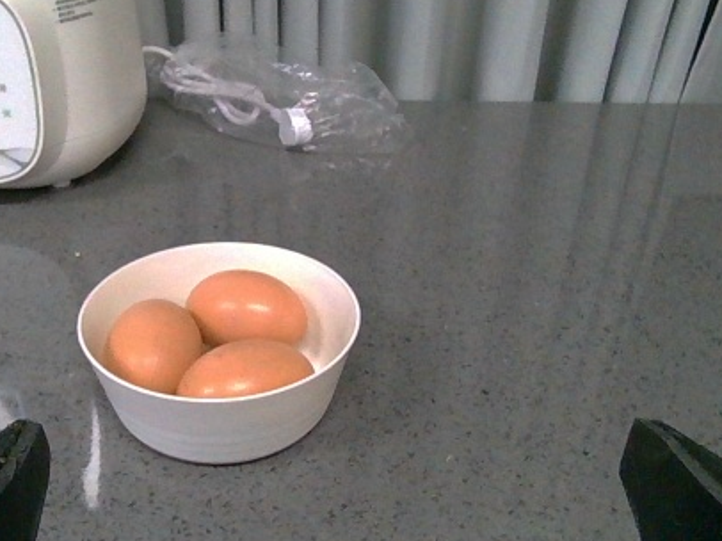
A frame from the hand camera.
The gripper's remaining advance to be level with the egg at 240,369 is 0.144 m.
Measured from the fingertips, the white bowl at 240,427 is 0.168 m away.
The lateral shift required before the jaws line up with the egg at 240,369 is 0.017 m left.
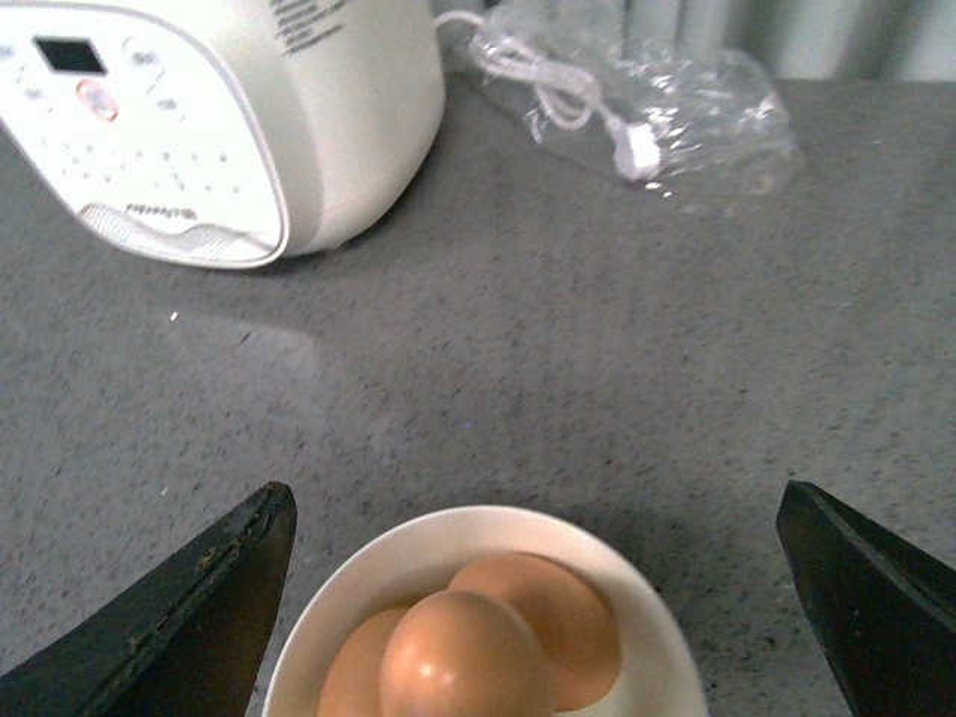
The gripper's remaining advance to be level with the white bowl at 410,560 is 0.057 m.
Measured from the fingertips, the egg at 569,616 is 0.092 m away.
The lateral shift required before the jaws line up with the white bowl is 0.030 m left.
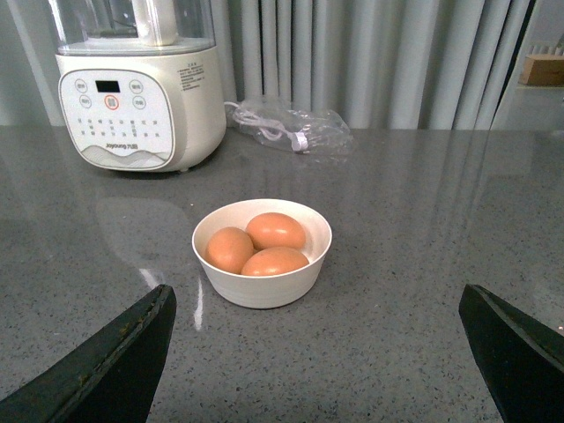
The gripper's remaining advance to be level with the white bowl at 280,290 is 0.129 m.
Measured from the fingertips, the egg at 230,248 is 0.201 m away.
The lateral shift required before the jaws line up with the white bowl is 0.010 m left.
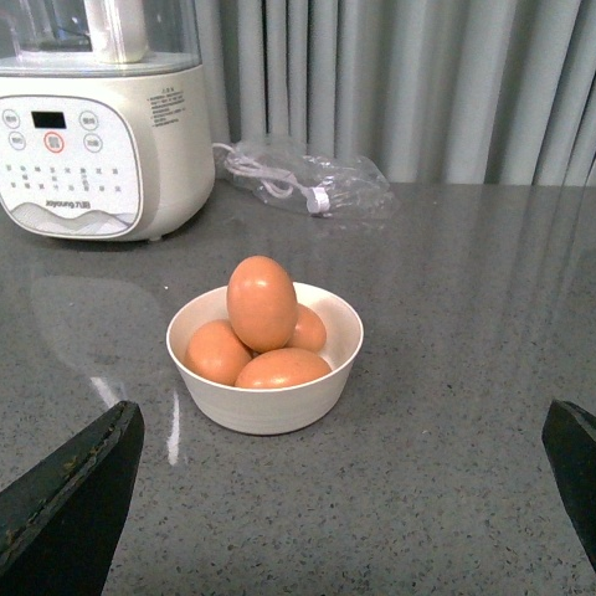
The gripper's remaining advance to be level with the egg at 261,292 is 0.176 m.
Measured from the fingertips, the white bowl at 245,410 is 0.174 m away.
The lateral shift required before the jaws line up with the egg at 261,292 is 0.027 m left.
